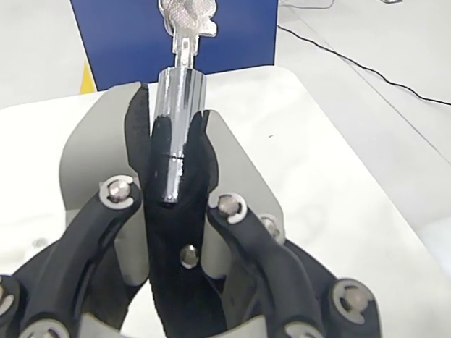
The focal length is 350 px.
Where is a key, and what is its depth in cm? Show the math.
Position in the image: (187, 7)
Opposite edges: (164, 21), (211, 20)
Span in pixels = √((211 − 164)² + (21 − 20)²) = 47 px
Physical span ≈ 2.0 cm
Distance from the camera = focal length × physical span / span in pixels = 350 × 2.0 / 47 = 14.9 cm
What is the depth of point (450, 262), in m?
0.581
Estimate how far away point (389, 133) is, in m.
1.364
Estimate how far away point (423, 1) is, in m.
2.257
